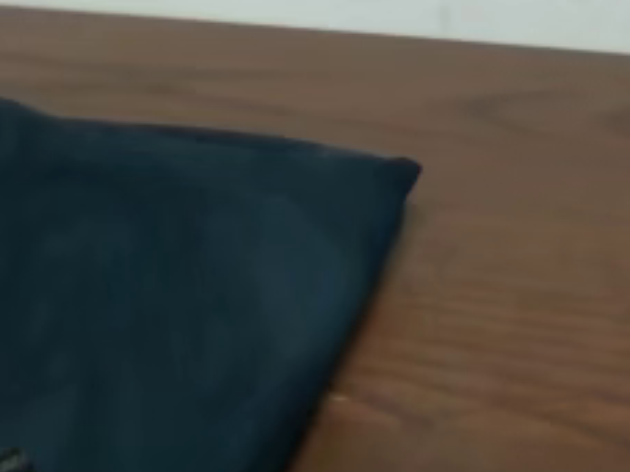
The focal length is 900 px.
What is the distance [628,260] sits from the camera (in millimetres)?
395

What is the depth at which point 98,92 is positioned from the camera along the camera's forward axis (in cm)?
54.8

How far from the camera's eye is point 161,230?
352 mm

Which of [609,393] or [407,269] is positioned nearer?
[609,393]

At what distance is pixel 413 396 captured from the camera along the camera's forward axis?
1.107 feet

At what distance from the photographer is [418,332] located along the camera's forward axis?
1.194ft

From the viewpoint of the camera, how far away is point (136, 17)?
0.644 m

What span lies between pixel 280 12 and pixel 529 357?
356 mm

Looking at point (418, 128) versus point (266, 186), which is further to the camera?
point (418, 128)

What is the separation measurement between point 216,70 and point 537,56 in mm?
206

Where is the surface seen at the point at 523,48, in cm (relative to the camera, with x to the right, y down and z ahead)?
(14.0, -12.6, 58.5)

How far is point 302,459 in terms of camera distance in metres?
0.316

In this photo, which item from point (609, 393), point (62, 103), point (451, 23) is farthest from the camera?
point (451, 23)

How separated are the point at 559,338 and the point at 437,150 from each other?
0.154 meters

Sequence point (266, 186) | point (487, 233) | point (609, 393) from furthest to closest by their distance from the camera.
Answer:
point (487, 233) → point (266, 186) → point (609, 393)

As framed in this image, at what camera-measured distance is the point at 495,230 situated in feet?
1.371

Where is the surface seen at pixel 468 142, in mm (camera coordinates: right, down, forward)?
(85, -52, 487)

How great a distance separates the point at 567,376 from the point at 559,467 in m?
0.045

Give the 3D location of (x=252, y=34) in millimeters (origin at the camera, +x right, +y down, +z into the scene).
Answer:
(-40, -136, 612)

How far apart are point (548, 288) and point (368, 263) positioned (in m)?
0.081

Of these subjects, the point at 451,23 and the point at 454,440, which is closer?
the point at 454,440

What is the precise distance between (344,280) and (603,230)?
14.4 centimetres

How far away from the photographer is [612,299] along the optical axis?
374 mm
